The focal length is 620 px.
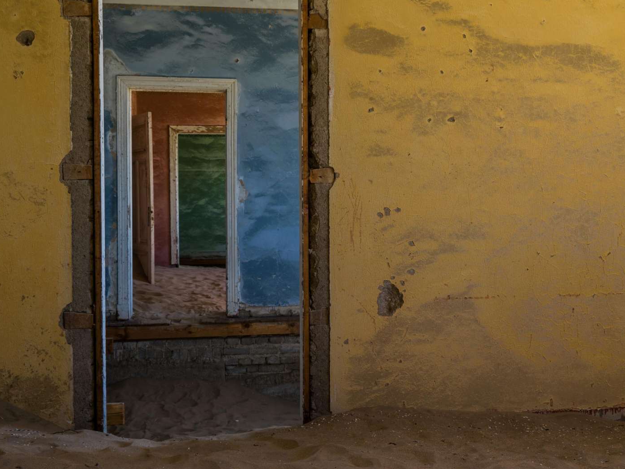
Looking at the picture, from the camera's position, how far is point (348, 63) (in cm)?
315

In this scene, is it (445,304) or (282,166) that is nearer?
(445,304)

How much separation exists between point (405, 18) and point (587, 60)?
1.03m

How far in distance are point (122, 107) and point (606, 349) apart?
4500 millimetres

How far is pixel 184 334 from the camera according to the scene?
222 inches

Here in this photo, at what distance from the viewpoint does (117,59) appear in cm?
578

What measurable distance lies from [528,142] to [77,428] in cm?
271

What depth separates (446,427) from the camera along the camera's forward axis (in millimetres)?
3103

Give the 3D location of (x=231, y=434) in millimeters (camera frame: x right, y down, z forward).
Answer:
(-415, 1030, 3284)

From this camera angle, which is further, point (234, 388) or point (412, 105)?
point (234, 388)

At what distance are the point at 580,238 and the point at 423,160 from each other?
970mm

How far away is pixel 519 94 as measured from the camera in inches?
128

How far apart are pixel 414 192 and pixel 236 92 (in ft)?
10.3

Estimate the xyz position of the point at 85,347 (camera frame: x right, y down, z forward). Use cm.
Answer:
(-110, 55, 312)

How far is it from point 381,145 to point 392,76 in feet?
1.17

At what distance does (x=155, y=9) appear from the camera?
5.79 metres

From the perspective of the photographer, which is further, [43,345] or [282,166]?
[282,166]

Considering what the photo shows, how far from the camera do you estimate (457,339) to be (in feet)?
10.7

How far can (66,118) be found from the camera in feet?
10.0

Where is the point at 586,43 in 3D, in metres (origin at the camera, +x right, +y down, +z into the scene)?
(1.48, -1.03, 3.25)

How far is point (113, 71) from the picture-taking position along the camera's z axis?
18.9 feet
